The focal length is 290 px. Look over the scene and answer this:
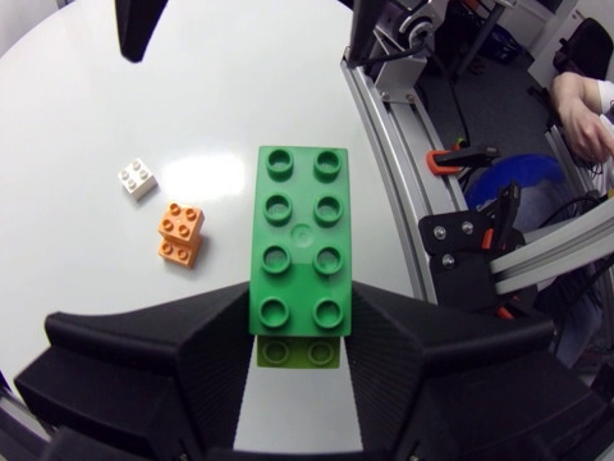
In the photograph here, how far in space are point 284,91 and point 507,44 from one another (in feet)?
8.594

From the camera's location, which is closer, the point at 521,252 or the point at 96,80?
the point at 521,252

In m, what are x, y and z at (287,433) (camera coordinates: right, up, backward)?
(-0.016, -0.187, -0.220)

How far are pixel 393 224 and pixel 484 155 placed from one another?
0.454ft

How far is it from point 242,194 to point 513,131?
1.981m

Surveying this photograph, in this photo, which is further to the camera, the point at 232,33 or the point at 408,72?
the point at 232,33

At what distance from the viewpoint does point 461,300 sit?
8.75 inches

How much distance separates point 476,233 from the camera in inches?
10.55

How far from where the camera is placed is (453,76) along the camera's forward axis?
1504 mm

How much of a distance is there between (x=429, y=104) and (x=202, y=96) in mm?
1436

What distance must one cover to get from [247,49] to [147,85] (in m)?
0.161

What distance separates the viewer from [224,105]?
12.94 inches

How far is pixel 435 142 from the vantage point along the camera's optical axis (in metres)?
0.313

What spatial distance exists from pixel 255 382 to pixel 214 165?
223 millimetres

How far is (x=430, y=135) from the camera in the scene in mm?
316

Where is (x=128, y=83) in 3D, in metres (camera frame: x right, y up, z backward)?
(-0.255, 0.205, -0.319)

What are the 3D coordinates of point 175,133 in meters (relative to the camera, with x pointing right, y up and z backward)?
(-0.154, 0.112, -0.303)

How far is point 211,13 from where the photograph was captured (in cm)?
40.3

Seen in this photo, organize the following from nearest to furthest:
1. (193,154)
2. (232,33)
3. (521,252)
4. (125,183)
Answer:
(521,252)
(125,183)
(193,154)
(232,33)

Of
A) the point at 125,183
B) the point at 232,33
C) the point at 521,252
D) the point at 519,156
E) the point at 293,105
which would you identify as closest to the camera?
the point at 521,252

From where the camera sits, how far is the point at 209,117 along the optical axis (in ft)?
1.046

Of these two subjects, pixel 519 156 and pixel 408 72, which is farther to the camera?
pixel 519 156

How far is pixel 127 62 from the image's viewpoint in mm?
334
